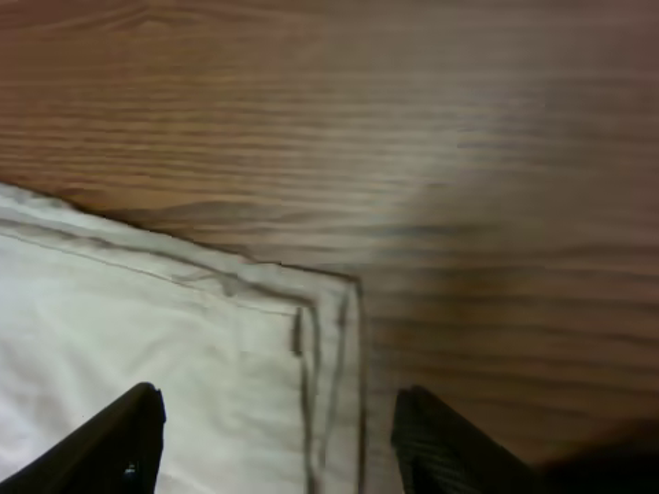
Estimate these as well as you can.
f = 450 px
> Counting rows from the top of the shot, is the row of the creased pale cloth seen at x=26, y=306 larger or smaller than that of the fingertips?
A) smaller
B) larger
A) smaller
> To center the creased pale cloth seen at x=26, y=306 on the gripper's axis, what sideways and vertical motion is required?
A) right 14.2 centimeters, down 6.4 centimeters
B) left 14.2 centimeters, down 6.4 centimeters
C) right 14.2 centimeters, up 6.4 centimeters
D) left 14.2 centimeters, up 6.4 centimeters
B) left 14.2 centimeters, down 6.4 centimeters
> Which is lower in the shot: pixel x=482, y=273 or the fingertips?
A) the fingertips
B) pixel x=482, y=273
A) the fingertips
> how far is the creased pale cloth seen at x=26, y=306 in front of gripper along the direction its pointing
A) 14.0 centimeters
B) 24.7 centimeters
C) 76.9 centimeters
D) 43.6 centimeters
A) 14.0 centimeters
